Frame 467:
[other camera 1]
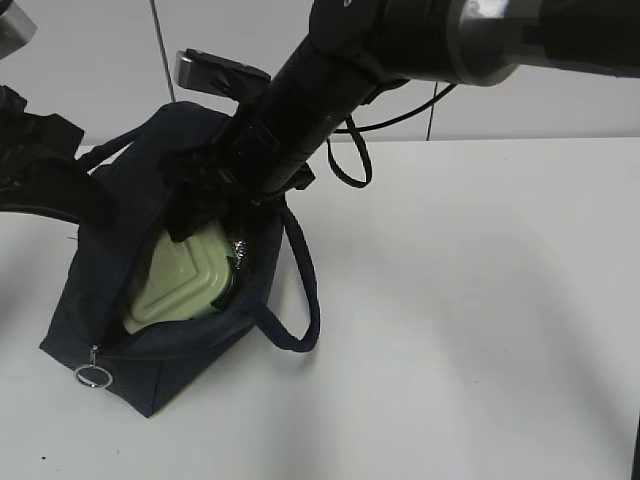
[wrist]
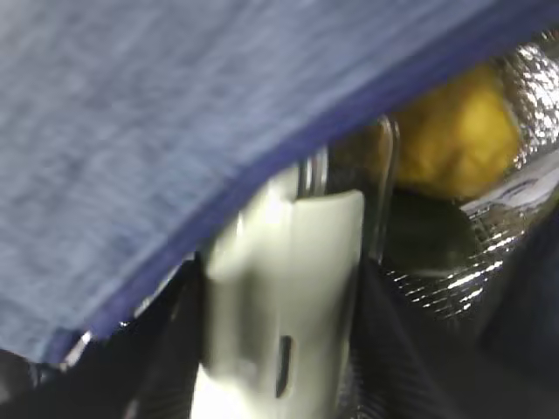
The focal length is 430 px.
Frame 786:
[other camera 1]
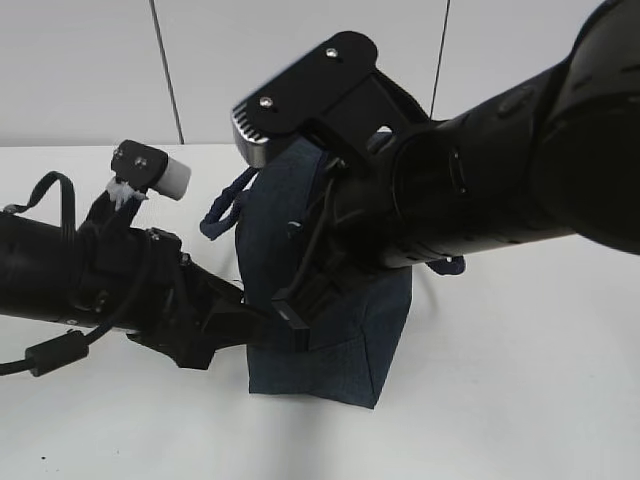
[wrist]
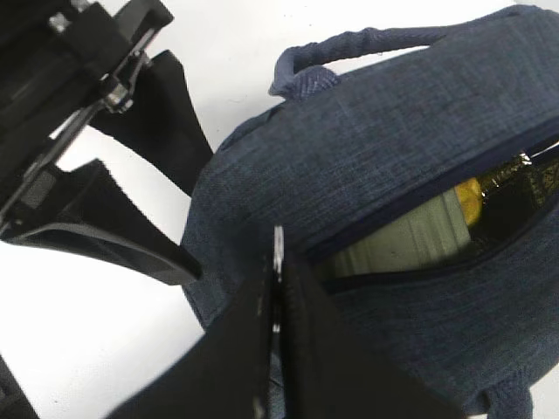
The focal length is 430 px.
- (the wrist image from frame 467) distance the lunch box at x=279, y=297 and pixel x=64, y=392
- approx. 46 millimeters
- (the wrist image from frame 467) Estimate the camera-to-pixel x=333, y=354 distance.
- approx. 105 millimeters
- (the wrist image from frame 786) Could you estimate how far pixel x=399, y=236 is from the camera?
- approx. 153 millimeters
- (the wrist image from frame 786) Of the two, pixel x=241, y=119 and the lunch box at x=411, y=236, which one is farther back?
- pixel x=241, y=119
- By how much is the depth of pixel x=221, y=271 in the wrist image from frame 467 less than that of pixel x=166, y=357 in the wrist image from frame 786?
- 201 millimeters
